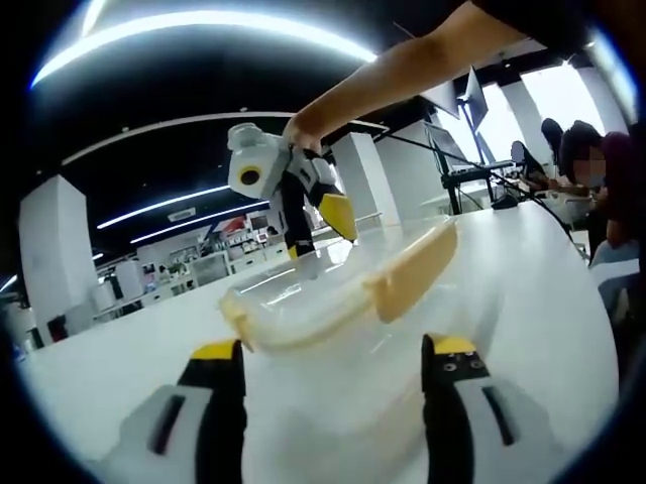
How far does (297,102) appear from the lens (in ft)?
9.435

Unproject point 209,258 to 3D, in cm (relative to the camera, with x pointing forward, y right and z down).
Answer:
(199.1, -124.3, 18.6)

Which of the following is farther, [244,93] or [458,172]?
[244,93]

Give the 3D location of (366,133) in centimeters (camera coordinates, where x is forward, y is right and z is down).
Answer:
(470.5, 95.8, -263.6)

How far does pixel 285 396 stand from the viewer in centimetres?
12.5

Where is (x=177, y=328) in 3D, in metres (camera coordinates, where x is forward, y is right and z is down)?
(0.352, -0.330, 0.191)

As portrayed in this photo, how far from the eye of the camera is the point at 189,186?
3.867 meters

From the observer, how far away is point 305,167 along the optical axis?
0.235 m

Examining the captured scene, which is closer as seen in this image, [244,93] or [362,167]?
[244,93]

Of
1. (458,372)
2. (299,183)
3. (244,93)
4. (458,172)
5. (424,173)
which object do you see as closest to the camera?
(458,372)

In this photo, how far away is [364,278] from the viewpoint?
0.099 m

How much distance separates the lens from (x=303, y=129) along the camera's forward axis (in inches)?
10.79

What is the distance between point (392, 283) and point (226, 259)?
229.6cm

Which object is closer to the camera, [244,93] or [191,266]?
[191,266]

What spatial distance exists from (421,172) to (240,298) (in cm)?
513.2

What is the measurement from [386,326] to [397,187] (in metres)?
5.260

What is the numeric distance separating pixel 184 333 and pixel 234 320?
1.115 ft

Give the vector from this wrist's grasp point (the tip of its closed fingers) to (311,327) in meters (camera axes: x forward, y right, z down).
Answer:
(-0.041, -0.004, -0.015)

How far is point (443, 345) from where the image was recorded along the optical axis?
0.274 ft

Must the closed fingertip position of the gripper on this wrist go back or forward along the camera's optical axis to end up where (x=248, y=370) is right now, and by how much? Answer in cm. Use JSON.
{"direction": "forward", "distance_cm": 4.5}

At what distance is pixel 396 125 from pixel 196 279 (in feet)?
17.528

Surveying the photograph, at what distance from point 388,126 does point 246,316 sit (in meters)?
5.820

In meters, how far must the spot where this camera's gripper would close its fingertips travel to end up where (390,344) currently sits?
0.073

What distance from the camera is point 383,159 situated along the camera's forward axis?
5.099 meters

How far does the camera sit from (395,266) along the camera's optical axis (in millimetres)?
102

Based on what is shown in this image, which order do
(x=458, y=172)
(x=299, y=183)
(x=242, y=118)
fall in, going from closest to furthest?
1. (x=299, y=183)
2. (x=458, y=172)
3. (x=242, y=118)

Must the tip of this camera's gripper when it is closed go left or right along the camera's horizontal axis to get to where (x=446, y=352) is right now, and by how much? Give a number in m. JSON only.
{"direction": "right", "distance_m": 0.057}
